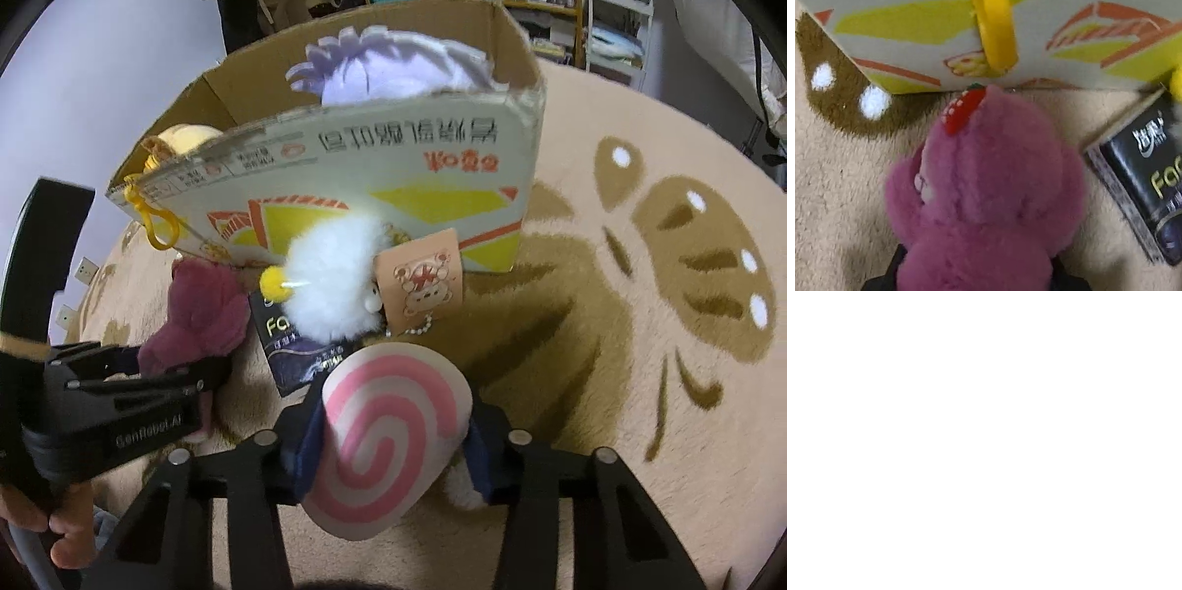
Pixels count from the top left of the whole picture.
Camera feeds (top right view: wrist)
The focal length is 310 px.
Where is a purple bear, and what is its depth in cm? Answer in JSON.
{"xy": [980, 206], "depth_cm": 9.1}
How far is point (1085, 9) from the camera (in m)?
0.074
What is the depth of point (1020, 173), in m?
0.093
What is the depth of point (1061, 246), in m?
0.104
